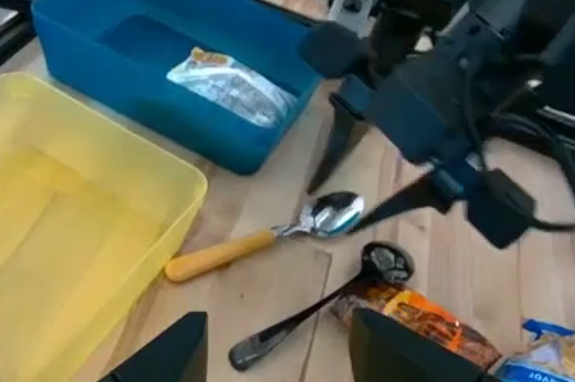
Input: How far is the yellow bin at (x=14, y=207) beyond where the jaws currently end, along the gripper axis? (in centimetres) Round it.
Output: 28
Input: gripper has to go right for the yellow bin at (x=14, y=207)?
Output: No.
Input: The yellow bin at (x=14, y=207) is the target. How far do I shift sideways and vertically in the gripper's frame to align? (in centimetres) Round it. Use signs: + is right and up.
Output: (-18, -5)
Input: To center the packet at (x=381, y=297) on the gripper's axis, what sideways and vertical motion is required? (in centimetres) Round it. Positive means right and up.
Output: (+11, -12)
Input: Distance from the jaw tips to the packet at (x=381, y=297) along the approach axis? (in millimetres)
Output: 270
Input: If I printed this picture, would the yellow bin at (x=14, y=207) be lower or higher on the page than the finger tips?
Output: Higher.
